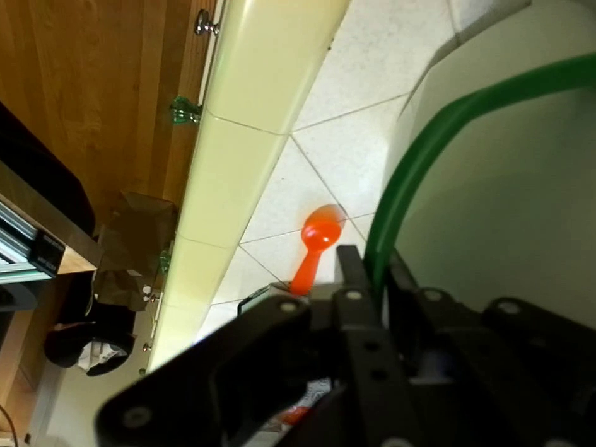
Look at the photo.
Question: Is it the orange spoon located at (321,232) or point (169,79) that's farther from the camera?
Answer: Point (169,79).

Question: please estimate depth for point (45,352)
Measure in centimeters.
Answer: 188.5 centimeters.

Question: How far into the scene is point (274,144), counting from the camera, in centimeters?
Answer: 30.7 centimeters.

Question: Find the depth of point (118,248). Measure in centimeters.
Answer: 177.5 centimeters.

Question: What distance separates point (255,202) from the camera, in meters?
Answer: 0.365 meters.

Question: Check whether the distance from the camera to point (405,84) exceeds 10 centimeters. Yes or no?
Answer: Yes.

